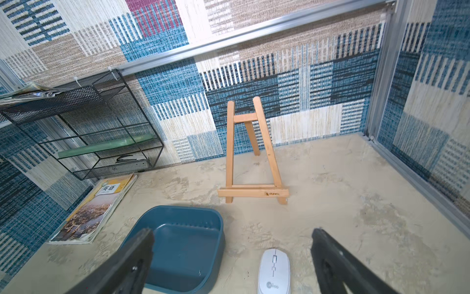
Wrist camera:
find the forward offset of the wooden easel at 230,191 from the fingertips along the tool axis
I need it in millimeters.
294 millimeters or so.
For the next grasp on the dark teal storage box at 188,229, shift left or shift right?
Left, that's it.
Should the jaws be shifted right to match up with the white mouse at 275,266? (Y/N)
Y
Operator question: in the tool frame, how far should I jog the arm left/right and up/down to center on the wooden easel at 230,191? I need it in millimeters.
Go 7 millimeters left and 222 millimeters down.
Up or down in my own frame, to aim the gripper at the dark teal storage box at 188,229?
The gripper should go down.
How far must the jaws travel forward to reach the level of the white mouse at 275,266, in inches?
Close to 5.1 inches.
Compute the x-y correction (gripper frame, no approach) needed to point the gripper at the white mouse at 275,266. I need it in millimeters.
It's 83 millimeters right and 257 millimeters down.
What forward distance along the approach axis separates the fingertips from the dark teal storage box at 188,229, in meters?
0.252 meters or so.
